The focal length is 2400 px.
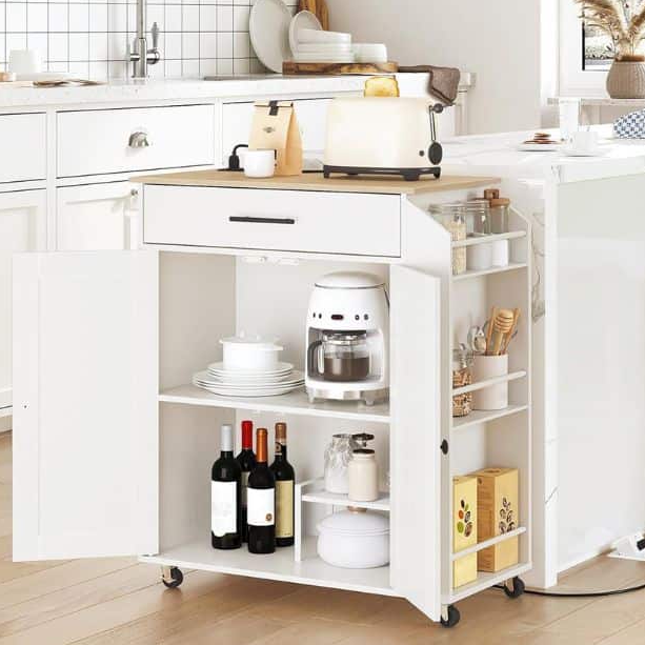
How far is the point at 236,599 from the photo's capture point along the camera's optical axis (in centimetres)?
465

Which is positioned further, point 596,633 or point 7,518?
point 7,518

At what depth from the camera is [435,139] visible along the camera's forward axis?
451 cm

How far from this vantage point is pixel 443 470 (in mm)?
4247

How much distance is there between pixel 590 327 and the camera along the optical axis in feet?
16.1

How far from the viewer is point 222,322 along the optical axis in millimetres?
4944

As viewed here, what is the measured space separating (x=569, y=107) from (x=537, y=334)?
0.94 meters

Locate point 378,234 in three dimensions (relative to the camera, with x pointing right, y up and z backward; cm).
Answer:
(10, 16, -428)

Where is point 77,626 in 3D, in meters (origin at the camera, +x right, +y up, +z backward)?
(-0.45, -0.56, -4.39)

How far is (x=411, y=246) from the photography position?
424cm

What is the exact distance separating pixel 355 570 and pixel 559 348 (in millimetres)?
619

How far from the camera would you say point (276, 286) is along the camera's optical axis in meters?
4.90

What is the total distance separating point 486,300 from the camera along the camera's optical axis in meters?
4.66

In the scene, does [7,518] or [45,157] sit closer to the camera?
[7,518]

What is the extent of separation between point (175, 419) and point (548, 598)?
814 mm

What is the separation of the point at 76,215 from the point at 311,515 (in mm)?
2316

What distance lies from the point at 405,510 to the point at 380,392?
40 cm

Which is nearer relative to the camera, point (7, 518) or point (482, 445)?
point (482, 445)

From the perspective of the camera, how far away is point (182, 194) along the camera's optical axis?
459cm

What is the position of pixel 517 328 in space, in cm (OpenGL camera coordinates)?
(37, -1, -462)

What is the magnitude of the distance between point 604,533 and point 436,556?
937mm

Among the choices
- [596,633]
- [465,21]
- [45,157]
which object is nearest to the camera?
[596,633]

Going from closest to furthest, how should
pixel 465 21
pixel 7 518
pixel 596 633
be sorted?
pixel 596 633 → pixel 7 518 → pixel 465 21
